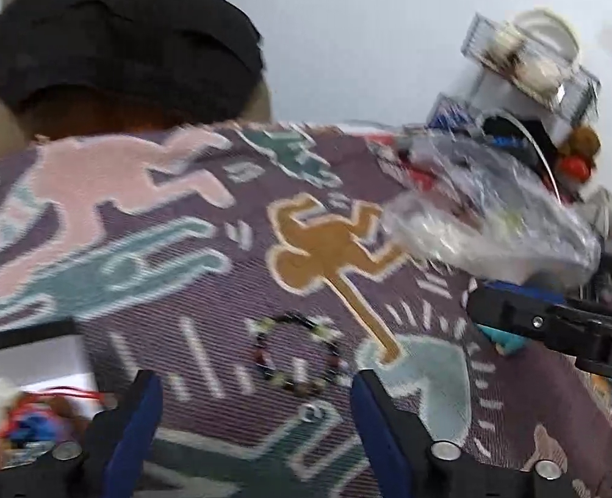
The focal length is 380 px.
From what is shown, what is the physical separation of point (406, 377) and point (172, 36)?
1.822 feet

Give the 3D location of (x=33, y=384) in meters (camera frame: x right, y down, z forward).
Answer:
(-0.153, 0.076, 0.163)

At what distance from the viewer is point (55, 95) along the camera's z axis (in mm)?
397

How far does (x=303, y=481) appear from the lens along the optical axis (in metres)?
0.191

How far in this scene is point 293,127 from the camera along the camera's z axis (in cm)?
52.6

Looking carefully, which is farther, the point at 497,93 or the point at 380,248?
the point at 497,93

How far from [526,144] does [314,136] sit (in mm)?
294

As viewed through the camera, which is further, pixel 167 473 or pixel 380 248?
pixel 380 248

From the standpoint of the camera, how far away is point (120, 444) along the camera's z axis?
0.071 meters

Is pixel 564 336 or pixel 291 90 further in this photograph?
pixel 291 90

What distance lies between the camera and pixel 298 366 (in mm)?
249

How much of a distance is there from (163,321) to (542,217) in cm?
42.0

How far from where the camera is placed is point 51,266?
0.234m

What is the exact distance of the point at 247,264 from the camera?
0.992 feet

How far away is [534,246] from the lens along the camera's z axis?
36.0 cm

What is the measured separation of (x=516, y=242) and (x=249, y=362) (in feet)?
0.976

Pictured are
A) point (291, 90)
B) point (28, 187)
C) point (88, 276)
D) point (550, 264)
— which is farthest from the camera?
point (291, 90)

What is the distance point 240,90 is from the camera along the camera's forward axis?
1.868 feet

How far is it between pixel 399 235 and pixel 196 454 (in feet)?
0.879

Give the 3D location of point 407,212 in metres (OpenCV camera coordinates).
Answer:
(0.112, -0.041, 0.400)

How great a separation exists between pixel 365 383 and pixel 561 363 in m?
0.396

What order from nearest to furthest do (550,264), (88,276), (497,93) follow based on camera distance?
(88,276)
(550,264)
(497,93)

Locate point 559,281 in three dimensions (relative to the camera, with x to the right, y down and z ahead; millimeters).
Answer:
(246, 25, 302)
